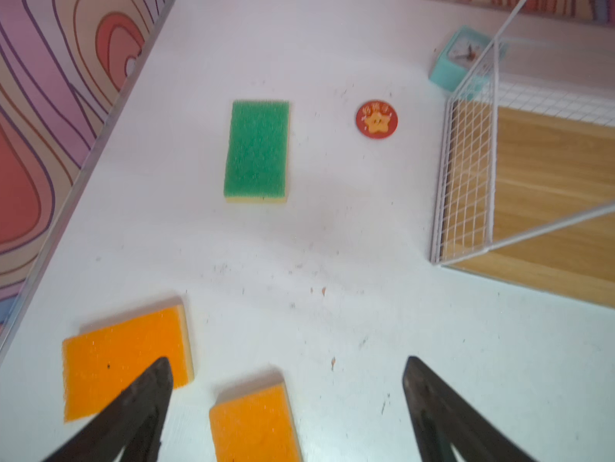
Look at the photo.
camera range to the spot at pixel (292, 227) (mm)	287
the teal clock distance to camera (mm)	313
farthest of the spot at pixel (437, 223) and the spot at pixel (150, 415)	spot at pixel (437, 223)
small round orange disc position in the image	(376, 118)
